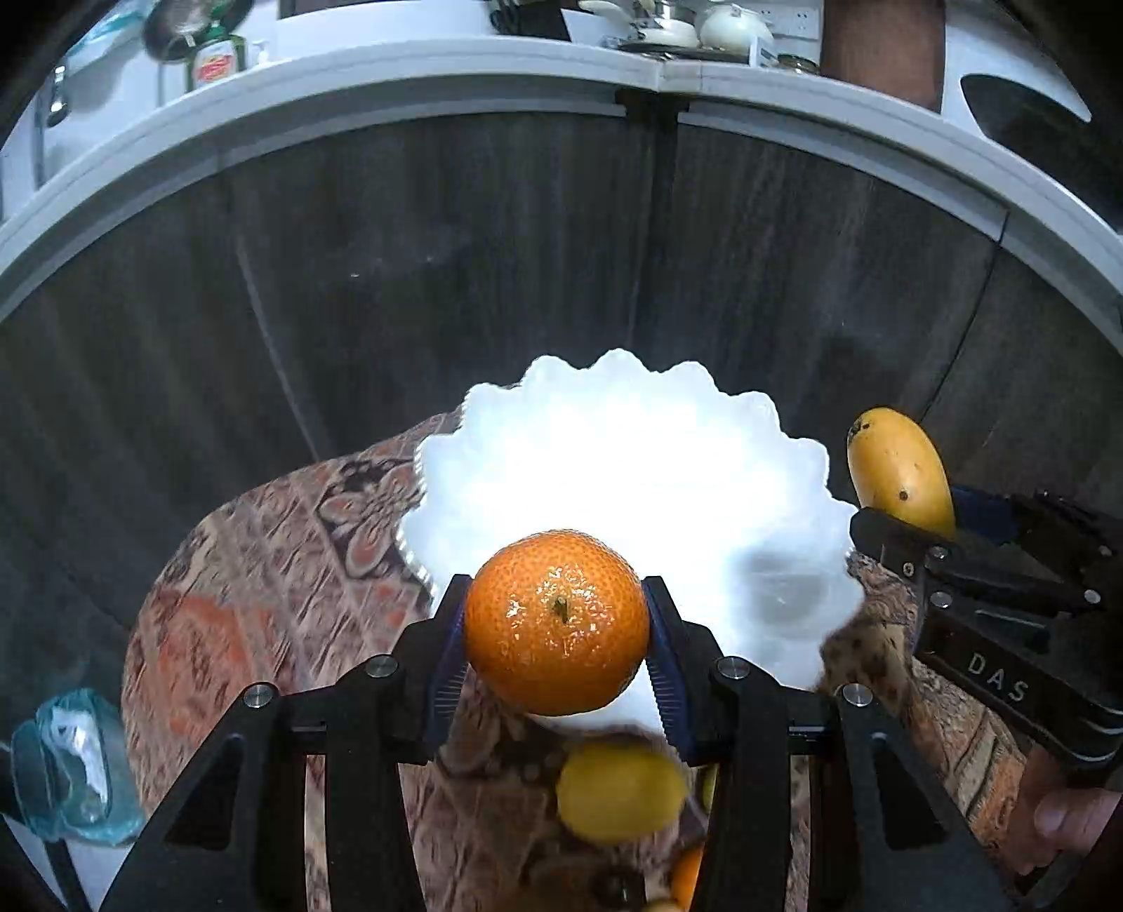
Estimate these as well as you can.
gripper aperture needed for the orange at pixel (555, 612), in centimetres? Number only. 4.4
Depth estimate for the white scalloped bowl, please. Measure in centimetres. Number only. 32.6
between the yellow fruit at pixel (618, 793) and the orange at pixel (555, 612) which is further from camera yellow fruit
